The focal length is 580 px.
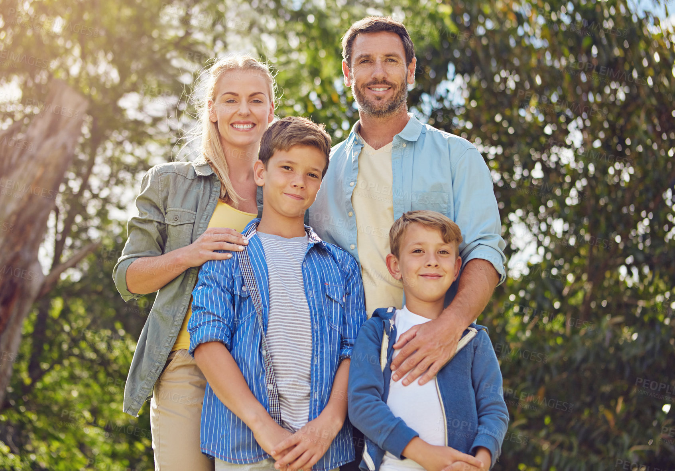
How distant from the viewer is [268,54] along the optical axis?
6.03 metres

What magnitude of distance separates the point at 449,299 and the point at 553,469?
2401mm

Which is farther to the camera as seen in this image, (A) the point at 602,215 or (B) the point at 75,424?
(B) the point at 75,424

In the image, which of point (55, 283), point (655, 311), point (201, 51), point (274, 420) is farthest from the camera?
point (201, 51)

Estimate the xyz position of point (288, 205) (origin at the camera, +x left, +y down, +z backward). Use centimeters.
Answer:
(18, -11, -209)

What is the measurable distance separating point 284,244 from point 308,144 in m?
0.38

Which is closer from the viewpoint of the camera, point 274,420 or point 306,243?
point 274,420

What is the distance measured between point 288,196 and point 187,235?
47 cm

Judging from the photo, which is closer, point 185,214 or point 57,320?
point 185,214

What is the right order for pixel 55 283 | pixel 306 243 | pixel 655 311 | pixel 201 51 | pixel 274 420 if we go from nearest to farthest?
pixel 274 420 < pixel 306 243 < pixel 655 311 < pixel 55 283 < pixel 201 51

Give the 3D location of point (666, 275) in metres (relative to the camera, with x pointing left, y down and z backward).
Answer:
(-2.33, 0.28, -4.12)

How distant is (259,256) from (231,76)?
0.87m

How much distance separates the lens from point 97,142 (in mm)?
6473

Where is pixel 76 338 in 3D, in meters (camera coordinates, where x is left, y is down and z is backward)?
(2.80, 1.11, -6.25)

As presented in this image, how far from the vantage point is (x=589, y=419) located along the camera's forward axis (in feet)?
13.7

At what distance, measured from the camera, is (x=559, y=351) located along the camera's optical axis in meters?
4.13

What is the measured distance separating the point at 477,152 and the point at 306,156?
70 centimetres

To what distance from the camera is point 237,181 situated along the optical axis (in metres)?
2.43

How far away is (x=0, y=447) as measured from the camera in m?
5.89

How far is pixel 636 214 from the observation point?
4246 mm

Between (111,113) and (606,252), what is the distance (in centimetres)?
523

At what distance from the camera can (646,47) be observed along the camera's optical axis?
14.1 ft

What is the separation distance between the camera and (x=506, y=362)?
4.29m
